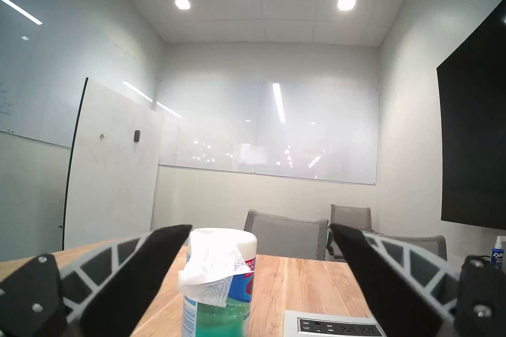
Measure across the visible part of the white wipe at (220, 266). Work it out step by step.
Real span ≈ 7.7 cm
Edge pixels: (188, 260), (248, 272)
Span in the image = √((248 - 188)² + (272 - 260)²) = 61 px
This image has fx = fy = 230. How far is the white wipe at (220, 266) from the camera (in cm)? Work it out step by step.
Distance from the camera = focal length · real span / span in the image = 230 · 7.7 / 61 = 29.0 cm
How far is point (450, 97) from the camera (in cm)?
116.0
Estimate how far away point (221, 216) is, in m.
2.897
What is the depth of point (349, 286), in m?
0.710
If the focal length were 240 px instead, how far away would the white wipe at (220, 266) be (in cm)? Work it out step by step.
Distance from the camera = focal length · real span / span in the image = 240 · 7.7 / 61 = 30.3 cm
